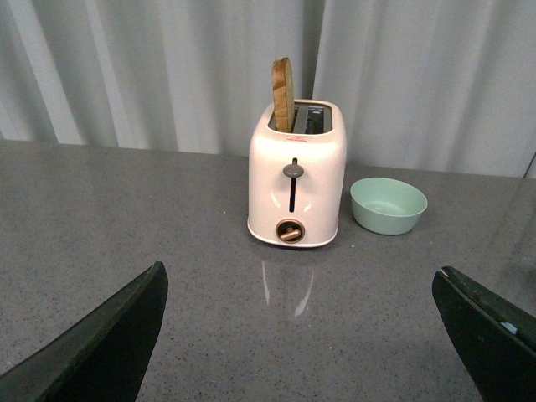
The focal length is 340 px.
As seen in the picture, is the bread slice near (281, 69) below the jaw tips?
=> no
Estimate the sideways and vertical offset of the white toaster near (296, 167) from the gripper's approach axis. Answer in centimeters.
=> 2.6 cm to the right, 8.7 cm down
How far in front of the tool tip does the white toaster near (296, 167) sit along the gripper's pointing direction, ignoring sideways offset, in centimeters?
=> 28.3 cm
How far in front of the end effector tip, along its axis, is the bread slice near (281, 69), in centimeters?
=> 39.6 cm
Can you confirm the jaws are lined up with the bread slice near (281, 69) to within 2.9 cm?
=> yes
